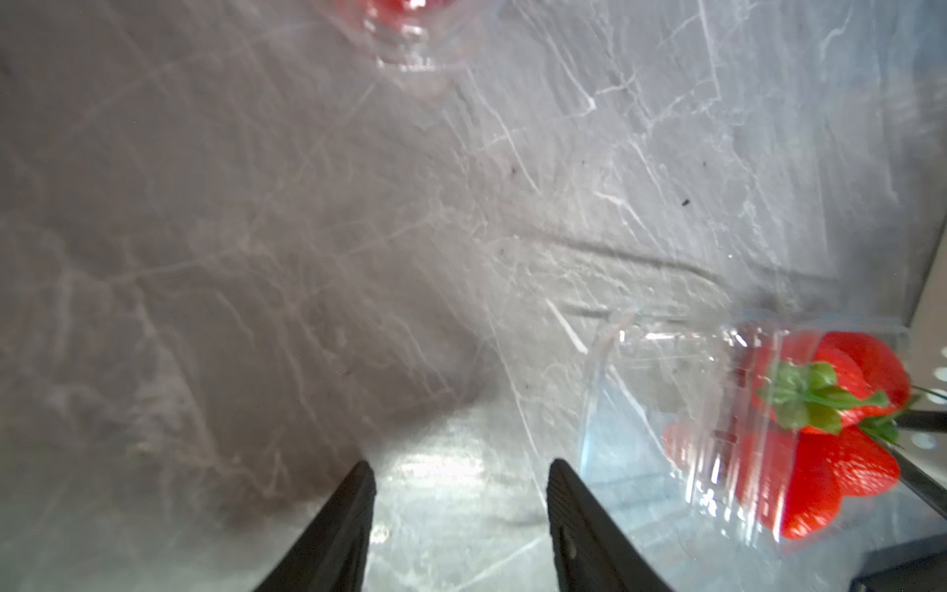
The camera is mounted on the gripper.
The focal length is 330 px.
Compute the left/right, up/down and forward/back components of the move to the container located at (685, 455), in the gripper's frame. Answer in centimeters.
right: 10.6 cm; down: 5.0 cm; forward: 4.7 cm
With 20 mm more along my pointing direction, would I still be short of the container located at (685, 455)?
yes
